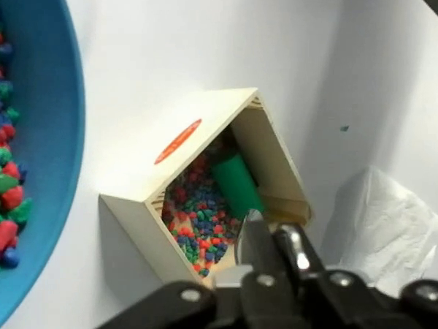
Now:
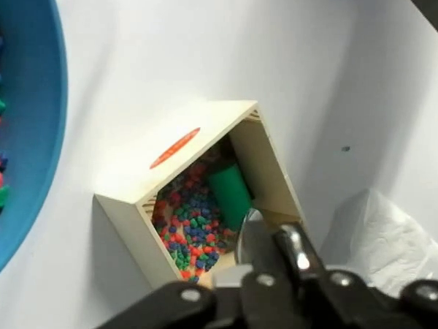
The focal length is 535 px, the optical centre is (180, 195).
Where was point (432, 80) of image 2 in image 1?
[424, 53]
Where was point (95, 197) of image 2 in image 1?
[100, 198]
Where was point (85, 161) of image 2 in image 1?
[88, 162]
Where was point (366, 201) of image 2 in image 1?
[367, 179]
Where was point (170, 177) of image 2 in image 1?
[177, 172]
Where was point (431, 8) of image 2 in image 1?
out of view
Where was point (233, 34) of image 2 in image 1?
[227, 21]
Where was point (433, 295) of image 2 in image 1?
on the gripper
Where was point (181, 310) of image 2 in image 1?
on the gripper
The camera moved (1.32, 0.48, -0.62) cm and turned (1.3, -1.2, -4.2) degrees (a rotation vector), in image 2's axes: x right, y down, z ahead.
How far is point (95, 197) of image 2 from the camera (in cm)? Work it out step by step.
In image 1: (100, 198)
Lens distortion: small
Corrected for the turn = (100, 198) rotated by (-1.3, 1.2, 4.2) degrees = (111, 205)
Disparity in x = 111 - 95 = 16 px
Pixels from centre = 111 - 180 = -69 px
Depth = (focal length * move right - pixels from centre * move ahead) / disparity = (535 * 1.32 - (-69) * (-0.62)) / 16 = (706.2 - 42.78) / 16 = 663.42 / 16 = 41.5 cm
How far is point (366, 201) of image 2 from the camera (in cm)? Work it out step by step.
In image 1: (367, 179)
Lens distortion: small
Corrected for the turn = (367, 179) rotated by (-1.3, 1.2, 4.2) degrees = (380, 205)
Disparity in x = 380 - 366 = 14 px
Pixels from centre = 380 - 180 = 200 px
Depth = (focal length * move right - pixels from centre * move ahead) / disparity = (535 * 1.32 - 200 * (-0.62)) / 14 = (706.2 - (-124)) / 14 = 830.2 / 14 = 59.3 cm
